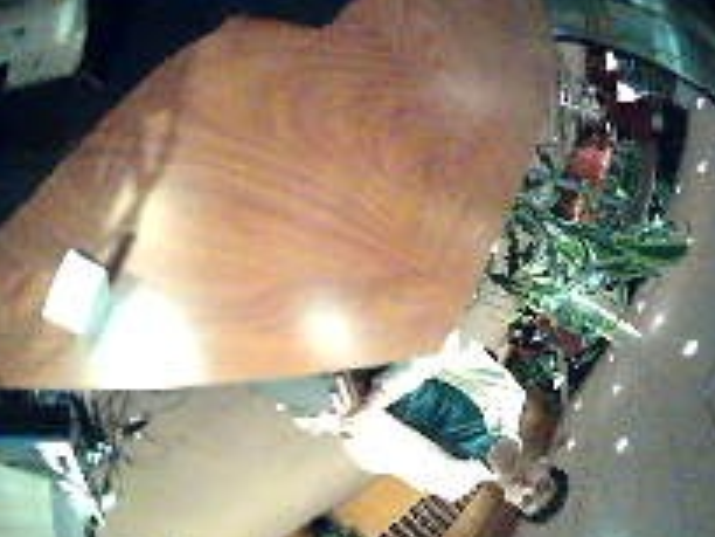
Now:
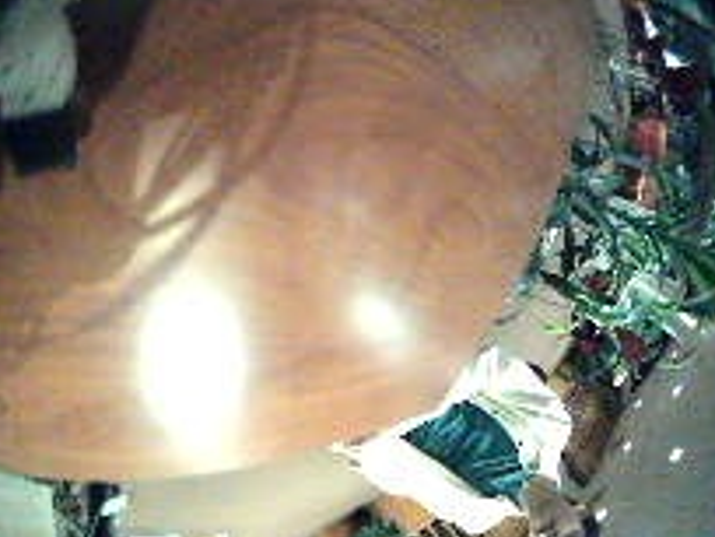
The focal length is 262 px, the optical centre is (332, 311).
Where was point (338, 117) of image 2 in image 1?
[447, 152]
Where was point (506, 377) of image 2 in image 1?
[467, 355]
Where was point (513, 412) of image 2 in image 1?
[475, 384]
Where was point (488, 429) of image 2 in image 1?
[456, 400]
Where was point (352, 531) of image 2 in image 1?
out of view
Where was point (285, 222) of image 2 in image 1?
[423, 193]
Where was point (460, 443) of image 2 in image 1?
[433, 414]
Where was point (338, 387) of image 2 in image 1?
[408, 303]
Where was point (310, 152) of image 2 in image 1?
[437, 164]
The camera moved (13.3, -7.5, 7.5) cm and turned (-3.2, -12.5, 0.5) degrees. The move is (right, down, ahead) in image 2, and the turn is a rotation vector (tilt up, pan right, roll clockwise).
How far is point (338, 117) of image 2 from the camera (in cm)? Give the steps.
In image 1: (447, 152)
Lens distortion: too large to triangulate
Estimated depth ~ 8.4 cm
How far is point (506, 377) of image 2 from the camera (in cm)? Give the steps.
In image 1: (467, 355)
Lens distortion: too large to triangulate
Estimated depth ~ 59.6 cm
